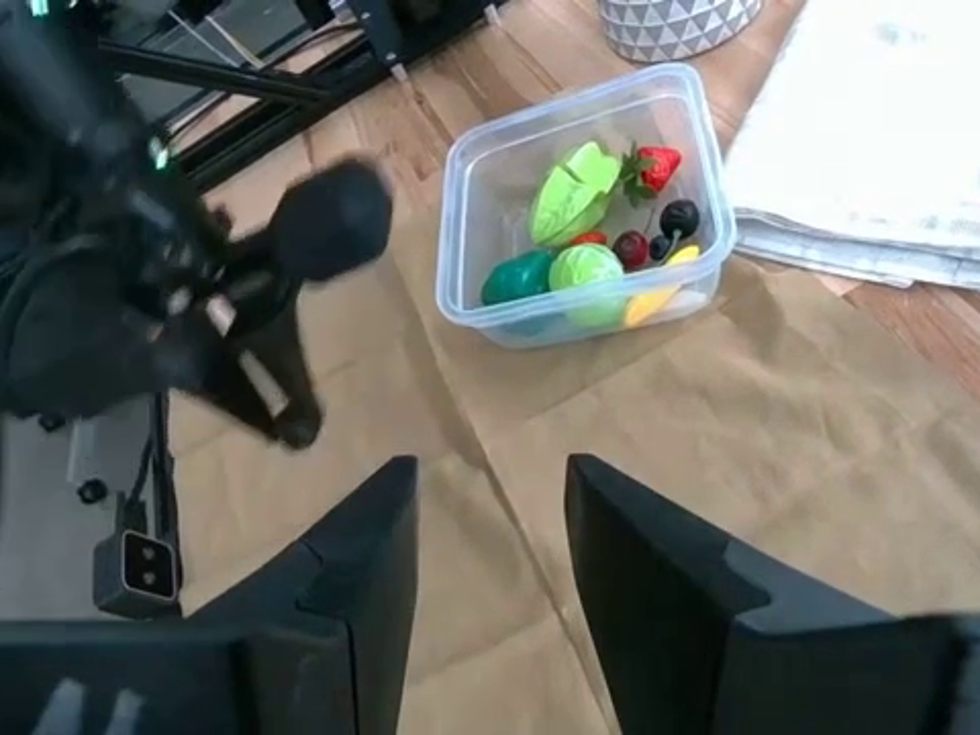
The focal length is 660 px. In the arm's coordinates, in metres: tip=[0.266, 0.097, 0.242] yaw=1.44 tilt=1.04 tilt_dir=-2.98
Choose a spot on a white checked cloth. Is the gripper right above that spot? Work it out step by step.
White checked cloth: at (917, 82)
Where the gripper would land: (706, 704)
Gap right in the picture: about 0.196 m
Gap up in the picture: about 0.322 m
Picture right, in the arm's axes = (cos(yaw), sin(yaw)) = (cos(1.44), sin(1.44)) = (0.130, 0.991)
Picture up, in the arm's axes = (-sin(yaw), cos(yaw)) = (-0.991, 0.130)
Move = gap right * picture right + gap up * picture up = 0.196 * (0.130, 0.991) + 0.322 * (-0.991, 0.130) = (-0.294, 0.236) m
Target = tip + move = (0.266, 0.097) + (-0.294, 0.236) = (-0.028, 0.333) m
Length of the move = sqrt((-0.294)^2 + 0.236^2) = 0.377 m
Lined up (within 0.02 m)? 0.377 >= 0.02, so no
